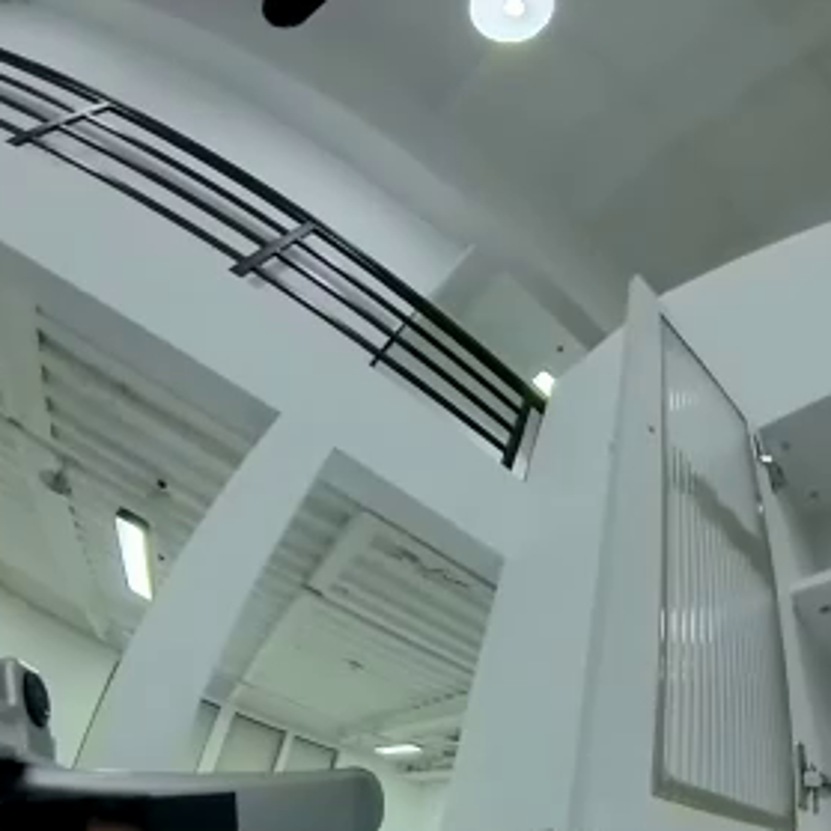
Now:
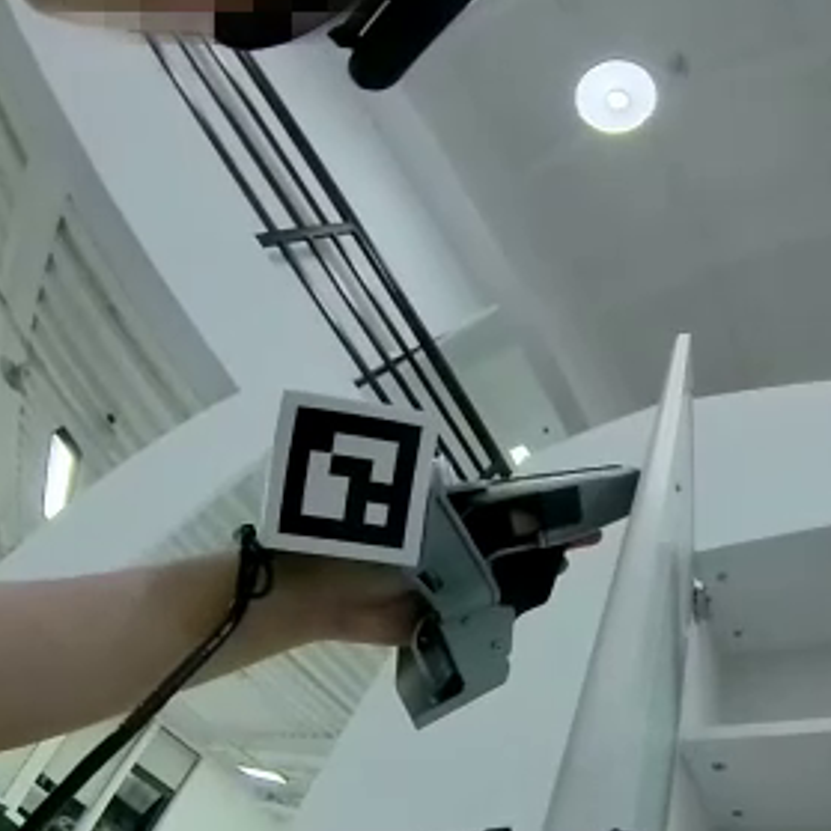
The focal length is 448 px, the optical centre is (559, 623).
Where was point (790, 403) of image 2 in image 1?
[801, 255]
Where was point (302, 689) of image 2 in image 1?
[412, 661]
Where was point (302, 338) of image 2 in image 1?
[307, 342]
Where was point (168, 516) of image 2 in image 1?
[262, 544]
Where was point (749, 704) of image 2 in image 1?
out of view
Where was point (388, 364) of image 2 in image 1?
[393, 337]
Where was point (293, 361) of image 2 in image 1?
[308, 367]
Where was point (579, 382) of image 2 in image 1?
[579, 293]
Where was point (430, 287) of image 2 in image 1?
[404, 250]
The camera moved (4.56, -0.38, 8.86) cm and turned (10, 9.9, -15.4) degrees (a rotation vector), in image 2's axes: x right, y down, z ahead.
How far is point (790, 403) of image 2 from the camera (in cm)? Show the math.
Same point in image 1: (801, 255)
Lens distortion: too large to triangulate
Depth by eye: about 151.1 cm
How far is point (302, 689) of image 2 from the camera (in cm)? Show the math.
Same point in image 1: (412, 661)
Lens distortion: too large to triangulate
Depth by eye: about 294.0 cm
